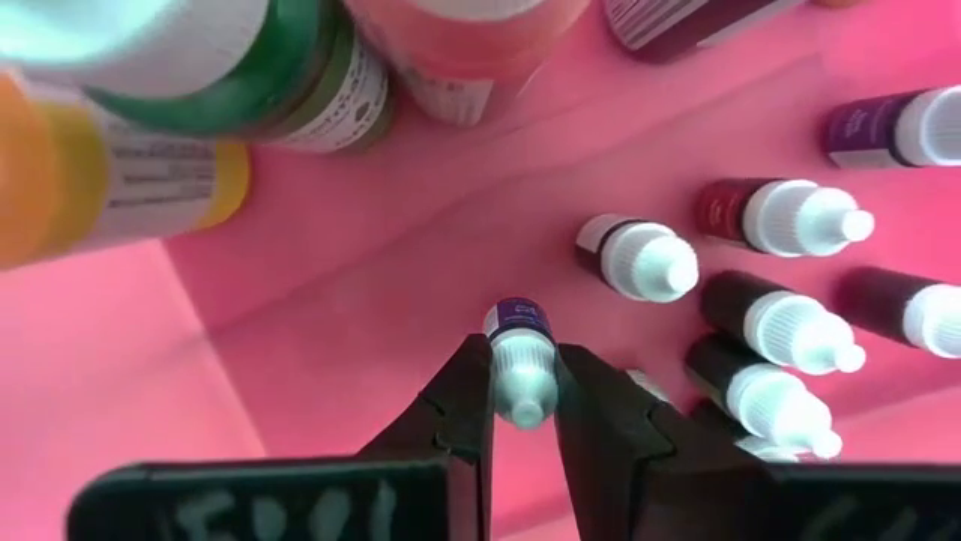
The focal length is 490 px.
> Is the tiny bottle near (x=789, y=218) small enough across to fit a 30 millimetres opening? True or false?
True
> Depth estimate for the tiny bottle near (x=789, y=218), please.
105 millimetres
